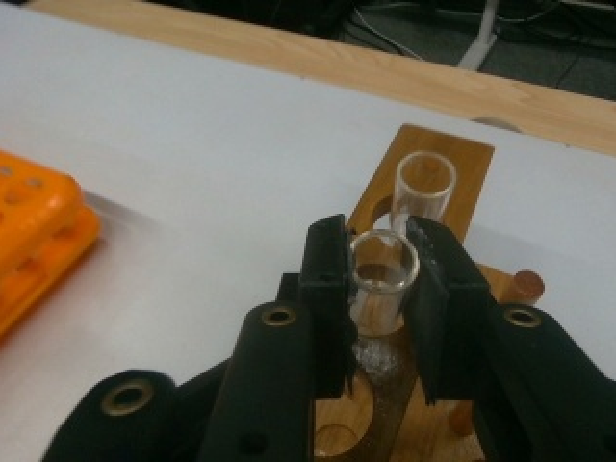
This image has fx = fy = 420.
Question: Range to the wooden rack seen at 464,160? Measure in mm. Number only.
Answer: 141

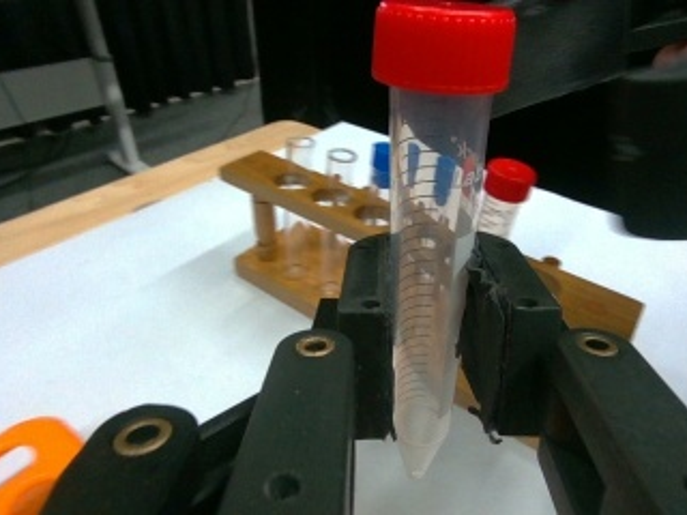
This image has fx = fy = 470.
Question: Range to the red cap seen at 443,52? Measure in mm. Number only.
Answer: 57

